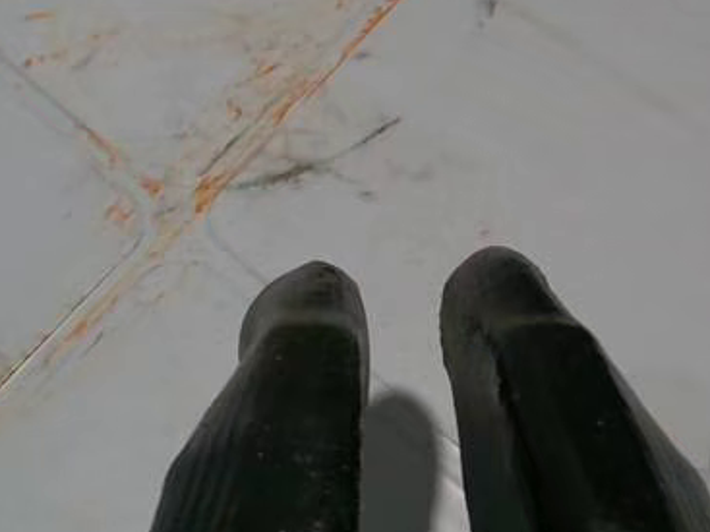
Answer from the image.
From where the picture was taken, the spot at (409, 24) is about 182 millimeters away.
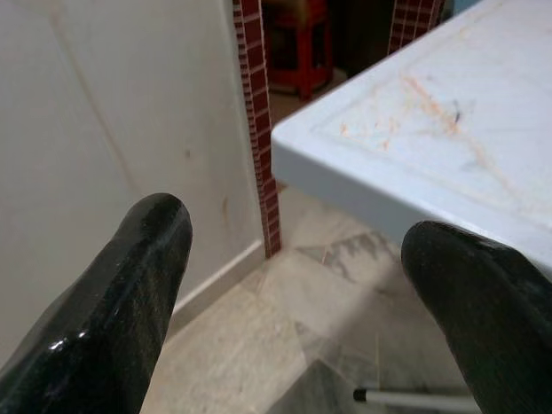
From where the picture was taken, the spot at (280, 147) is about 298 millimeters away.
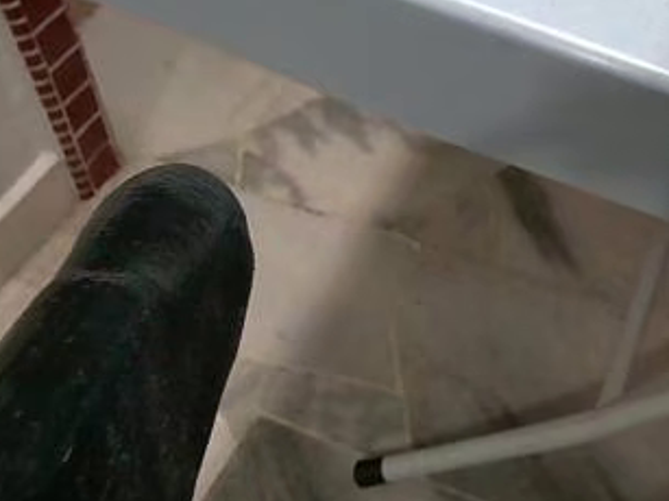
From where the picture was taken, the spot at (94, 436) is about 66 millimeters away.
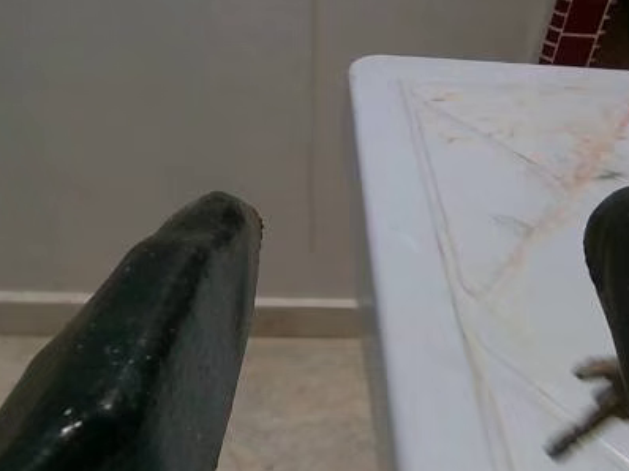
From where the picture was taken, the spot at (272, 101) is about 830 millimeters away.
